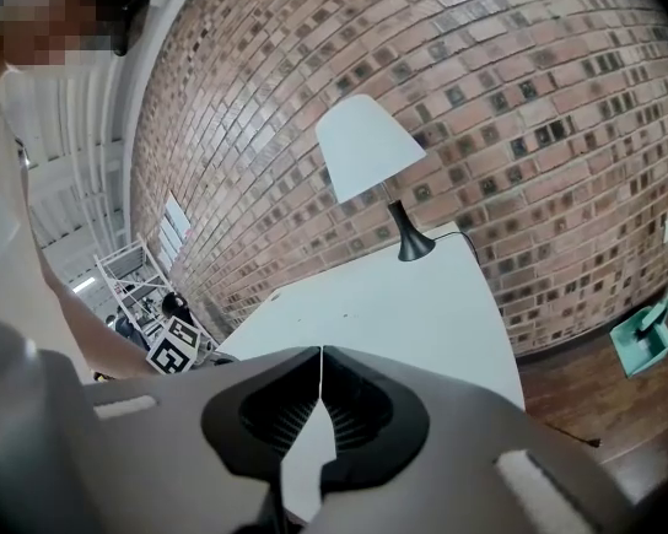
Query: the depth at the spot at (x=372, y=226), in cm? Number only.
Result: 56.1
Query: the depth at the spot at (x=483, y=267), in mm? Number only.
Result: 482
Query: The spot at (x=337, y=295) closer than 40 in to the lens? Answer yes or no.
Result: Yes.
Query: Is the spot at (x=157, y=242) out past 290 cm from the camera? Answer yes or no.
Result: No.
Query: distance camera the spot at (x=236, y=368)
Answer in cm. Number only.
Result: 7.2
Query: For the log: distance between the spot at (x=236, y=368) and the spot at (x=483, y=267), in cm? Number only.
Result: 64.5
